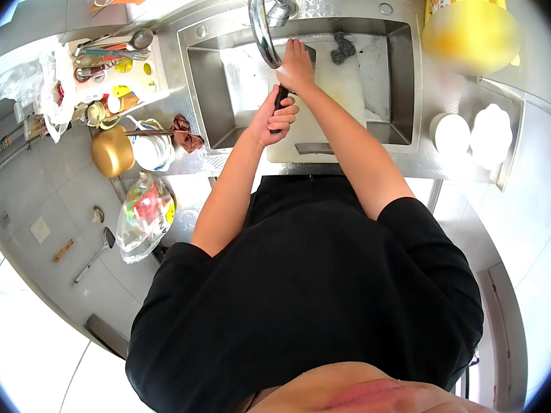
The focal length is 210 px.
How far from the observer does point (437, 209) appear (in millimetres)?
9485

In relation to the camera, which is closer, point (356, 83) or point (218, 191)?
point (218, 191)

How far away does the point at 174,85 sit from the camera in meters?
0.55

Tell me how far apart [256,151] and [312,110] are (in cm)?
15.5

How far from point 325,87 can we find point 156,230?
0.83 metres

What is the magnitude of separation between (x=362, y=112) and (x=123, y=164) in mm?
921

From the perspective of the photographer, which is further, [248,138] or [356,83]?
[356,83]

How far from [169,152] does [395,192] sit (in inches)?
27.59

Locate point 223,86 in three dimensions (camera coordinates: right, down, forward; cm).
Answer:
(-19.6, -45.7, 70.2)

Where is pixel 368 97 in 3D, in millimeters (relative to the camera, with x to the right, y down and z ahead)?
(345, -399, 656)

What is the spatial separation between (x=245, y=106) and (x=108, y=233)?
873mm

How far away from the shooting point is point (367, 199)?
34.3 cm

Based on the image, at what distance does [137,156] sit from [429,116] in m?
0.97

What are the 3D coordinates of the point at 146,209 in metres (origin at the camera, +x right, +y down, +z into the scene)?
(-0.495, 0.013, 0.709)

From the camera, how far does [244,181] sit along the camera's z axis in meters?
0.43

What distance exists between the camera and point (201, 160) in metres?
0.71

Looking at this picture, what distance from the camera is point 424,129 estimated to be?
18.25 inches

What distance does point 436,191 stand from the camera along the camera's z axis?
1.25 m

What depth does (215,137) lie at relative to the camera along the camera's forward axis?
0.79 metres

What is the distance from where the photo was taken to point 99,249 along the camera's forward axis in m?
0.72
